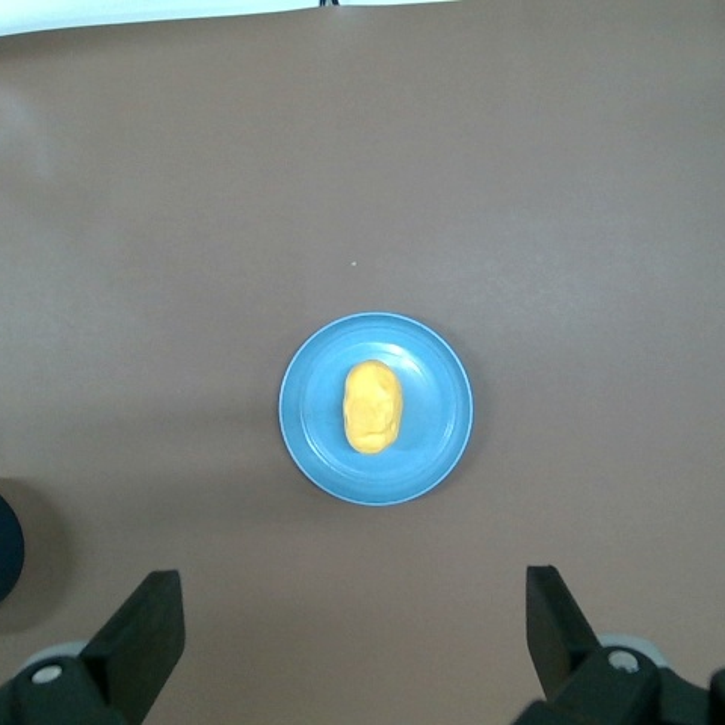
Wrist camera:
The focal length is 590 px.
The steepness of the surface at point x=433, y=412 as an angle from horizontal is 7 degrees.
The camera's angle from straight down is 7 degrees.
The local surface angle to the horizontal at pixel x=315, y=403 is 14 degrees.
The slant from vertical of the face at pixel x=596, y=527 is 90 degrees.
